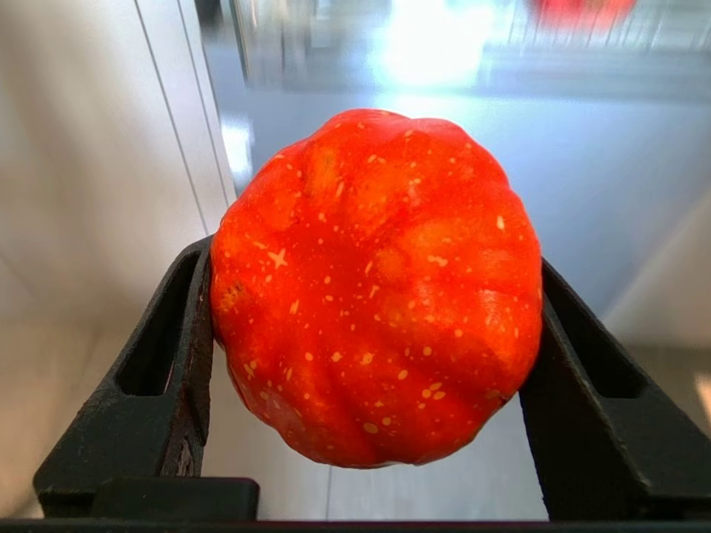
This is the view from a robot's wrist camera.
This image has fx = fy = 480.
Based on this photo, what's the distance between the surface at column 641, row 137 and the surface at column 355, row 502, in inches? 30.5 in
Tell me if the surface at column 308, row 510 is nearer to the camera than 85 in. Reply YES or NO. YES
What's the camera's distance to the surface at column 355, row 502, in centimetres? 92.8 cm
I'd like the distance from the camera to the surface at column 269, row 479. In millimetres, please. 937 mm
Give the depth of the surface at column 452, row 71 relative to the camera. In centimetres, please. 50.2 cm
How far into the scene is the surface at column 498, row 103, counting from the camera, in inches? 21.0 in
